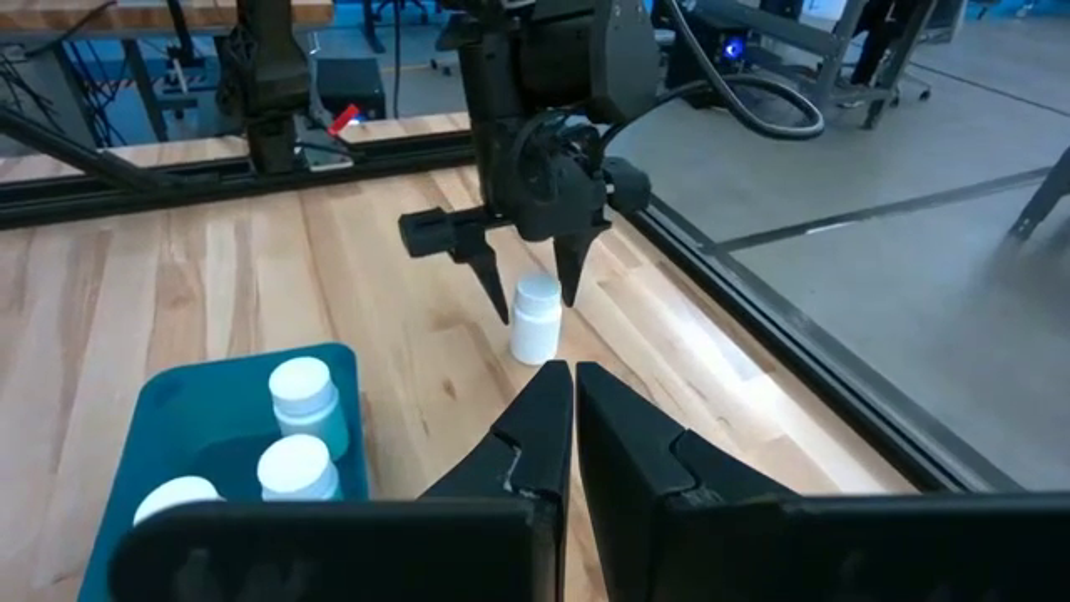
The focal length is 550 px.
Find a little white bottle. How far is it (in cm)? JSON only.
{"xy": [535, 318], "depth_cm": 42.6}
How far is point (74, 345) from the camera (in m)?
0.438
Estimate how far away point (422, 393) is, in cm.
42.3
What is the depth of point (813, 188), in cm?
269.7
